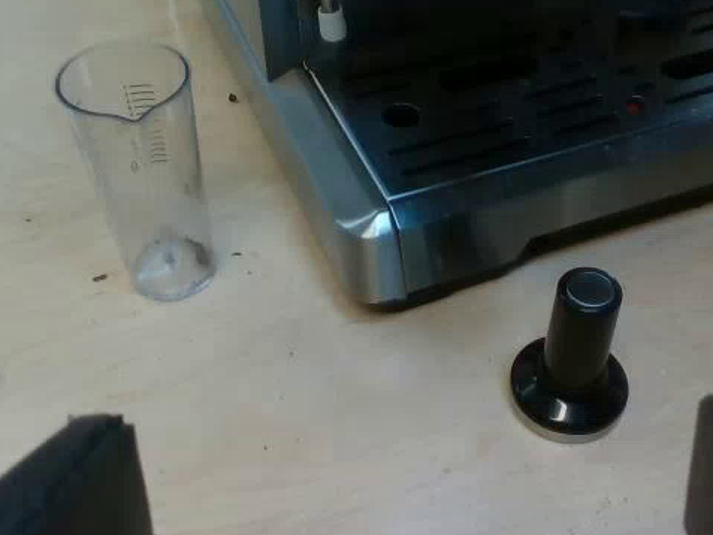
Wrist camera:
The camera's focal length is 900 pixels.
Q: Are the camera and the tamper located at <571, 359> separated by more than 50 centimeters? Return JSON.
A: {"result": false}
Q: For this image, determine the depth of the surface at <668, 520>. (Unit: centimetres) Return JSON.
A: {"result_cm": 34.7}
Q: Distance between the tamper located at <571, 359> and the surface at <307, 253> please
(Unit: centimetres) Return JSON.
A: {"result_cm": 15.2}
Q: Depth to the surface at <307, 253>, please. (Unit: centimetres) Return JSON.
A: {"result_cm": 45.0}
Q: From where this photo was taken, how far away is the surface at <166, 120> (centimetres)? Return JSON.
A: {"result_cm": 35.4}
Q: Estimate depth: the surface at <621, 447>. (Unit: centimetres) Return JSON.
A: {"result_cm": 37.0}
